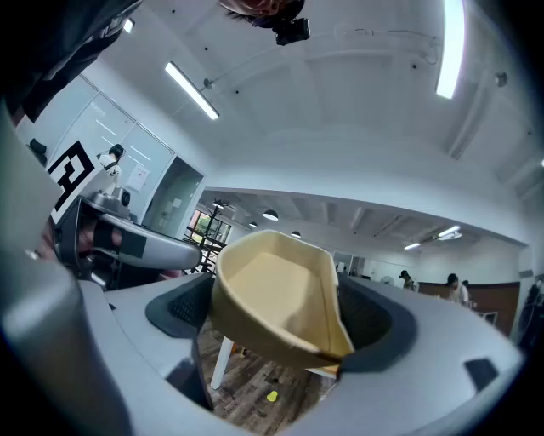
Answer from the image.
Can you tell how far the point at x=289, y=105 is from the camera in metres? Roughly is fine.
2.0 meters
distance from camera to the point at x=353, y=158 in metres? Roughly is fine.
1.8 meters
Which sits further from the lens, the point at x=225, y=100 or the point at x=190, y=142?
The point at x=190, y=142
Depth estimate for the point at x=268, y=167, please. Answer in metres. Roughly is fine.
2.5 meters
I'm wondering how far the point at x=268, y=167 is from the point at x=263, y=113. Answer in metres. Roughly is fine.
1.2 meters
